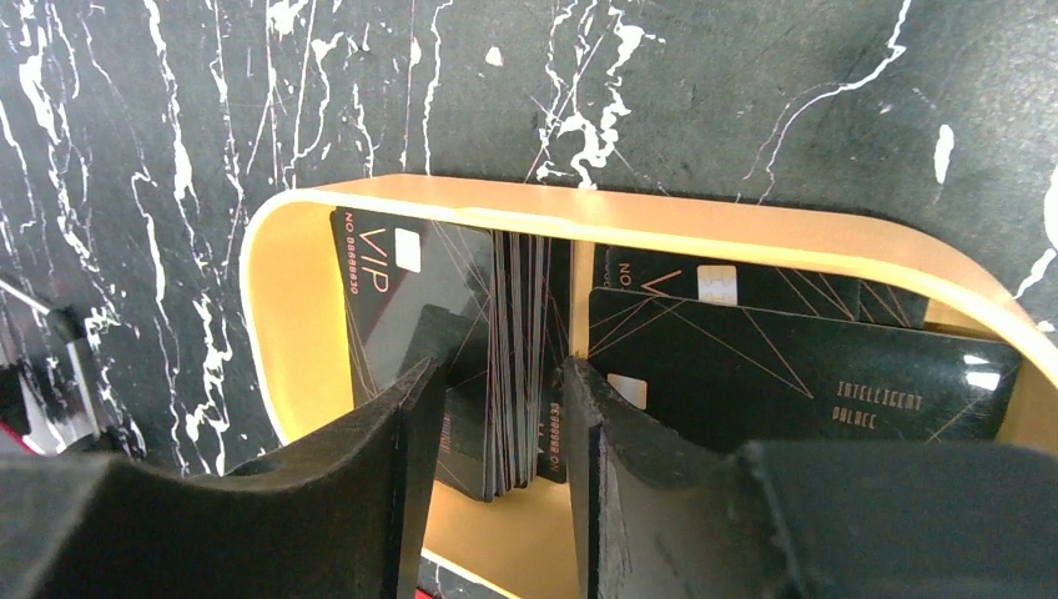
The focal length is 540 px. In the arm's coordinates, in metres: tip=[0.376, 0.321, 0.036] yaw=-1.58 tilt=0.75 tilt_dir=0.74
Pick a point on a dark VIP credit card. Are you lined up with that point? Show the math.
Dark VIP credit card: pixel (740, 373)
Where the gripper would land, going straight down: (501, 368)
Error right in the image ≈ 0.060 m
Error up in the image ≈ 0.012 m
Image right, in the arm's axes = (cos(yaw), sin(yaw)) = (cos(-1.58), sin(-1.58)) = (-0.009, -1.000)
Image up, in the arm's axes = (-sin(yaw), cos(yaw)) = (1.000, -0.009)
Move = error right × image right + error up × image up = 0.060 × (-0.009, -1.000) + 0.012 × (1.000, -0.009) = (0.011, -0.060) m
New position = tip + move = (0.376, 0.321) + (0.011, -0.060) = (0.387, 0.261) m
Length of the move = √(0.011² + (-0.060)²) = 0.061 m
Lined up (within 0.02 m)? 0.061 ≥ 0.02, so no
